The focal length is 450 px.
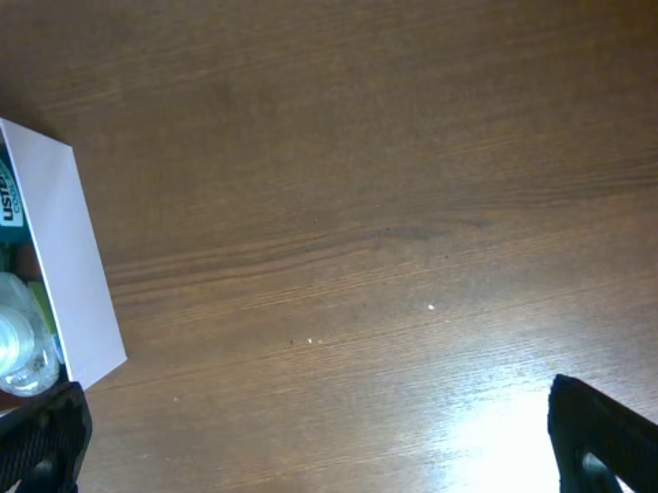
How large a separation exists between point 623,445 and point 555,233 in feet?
1.194

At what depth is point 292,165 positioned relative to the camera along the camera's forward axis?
382 mm

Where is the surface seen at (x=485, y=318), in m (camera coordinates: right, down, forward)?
(0.136, 0.063, 0.397)

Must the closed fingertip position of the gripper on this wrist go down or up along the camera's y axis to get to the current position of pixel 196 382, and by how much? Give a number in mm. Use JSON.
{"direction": "down", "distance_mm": 84}

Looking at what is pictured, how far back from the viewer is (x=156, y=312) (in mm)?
375

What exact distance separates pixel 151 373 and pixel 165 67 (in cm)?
26.4

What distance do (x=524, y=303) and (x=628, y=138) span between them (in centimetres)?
17.1

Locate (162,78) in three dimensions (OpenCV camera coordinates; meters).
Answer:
(-0.143, -0.144, 0.372)

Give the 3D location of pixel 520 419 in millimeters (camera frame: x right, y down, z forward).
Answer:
(168, 153, 402)

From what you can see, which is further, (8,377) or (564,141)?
(564,141)

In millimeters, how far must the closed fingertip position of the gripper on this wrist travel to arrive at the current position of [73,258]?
293

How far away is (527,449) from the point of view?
403 mm

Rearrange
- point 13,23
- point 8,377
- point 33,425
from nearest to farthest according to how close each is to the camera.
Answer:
point 33,425
point 8,377
point 13,23

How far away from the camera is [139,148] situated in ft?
1.218

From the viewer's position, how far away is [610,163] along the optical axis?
403mm

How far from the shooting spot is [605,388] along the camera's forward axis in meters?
0.407

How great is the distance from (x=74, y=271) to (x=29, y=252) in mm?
81

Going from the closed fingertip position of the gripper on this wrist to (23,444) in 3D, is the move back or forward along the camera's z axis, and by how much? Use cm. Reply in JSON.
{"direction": "back", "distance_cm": 2.9}

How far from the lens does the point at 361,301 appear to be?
1.275ft

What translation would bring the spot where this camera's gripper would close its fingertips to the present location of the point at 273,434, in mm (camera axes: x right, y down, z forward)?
(-43, 130, 290)

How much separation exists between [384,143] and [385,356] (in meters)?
0.185

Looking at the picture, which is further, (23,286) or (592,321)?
(592,321)

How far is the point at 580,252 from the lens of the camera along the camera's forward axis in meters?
0.403

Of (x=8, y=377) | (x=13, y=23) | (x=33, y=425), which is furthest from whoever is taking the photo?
(x=13, y=23)

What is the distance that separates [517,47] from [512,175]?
11.3cm

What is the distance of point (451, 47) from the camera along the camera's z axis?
39.1 cm

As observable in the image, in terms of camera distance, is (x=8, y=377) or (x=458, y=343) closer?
(x=8, y=377)
